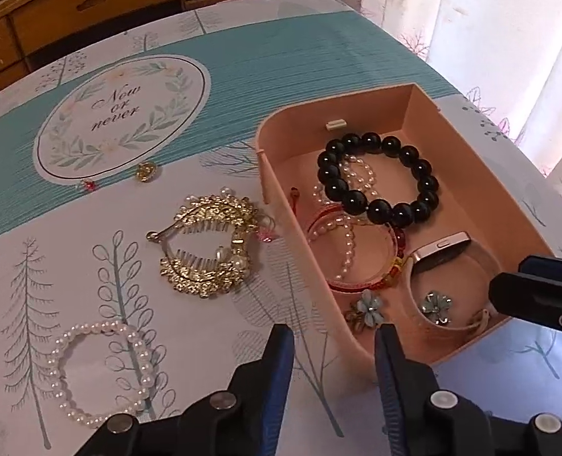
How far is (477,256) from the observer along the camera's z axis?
19.7cm

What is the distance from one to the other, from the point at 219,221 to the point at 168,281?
0.053 m

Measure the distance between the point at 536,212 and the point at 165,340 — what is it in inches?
11.06

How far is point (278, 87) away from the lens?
314mm

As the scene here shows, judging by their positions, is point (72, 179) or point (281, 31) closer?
point (72, 179)

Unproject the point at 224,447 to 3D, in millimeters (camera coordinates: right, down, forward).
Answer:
(-14, 48, 66)

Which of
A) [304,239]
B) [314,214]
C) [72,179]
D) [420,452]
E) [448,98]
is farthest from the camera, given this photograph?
[448,98]

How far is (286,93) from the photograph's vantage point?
30.9cm

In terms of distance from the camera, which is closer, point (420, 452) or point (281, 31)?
point (420, 452)

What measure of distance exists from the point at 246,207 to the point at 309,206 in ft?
0.135

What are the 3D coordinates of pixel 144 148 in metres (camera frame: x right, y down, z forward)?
(-0.118, -0.068, 0.279)

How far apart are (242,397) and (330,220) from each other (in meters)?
0.154

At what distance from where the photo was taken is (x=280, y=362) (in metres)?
0.098

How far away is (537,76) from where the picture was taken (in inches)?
12.73

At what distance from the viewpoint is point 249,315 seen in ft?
0.640

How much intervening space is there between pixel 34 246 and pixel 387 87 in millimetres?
297

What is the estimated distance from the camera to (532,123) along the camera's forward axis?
1.109 ft

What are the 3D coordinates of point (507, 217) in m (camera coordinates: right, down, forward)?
(0.137, -0.008, 0.181)

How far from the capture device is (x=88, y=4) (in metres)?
0.693

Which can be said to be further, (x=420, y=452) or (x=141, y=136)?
(x=141, y=136)

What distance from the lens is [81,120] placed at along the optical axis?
0.314m

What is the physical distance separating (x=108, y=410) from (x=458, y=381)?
0.201 metres

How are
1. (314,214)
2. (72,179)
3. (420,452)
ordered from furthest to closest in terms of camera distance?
(72,179) > (314,214) > (420,452)
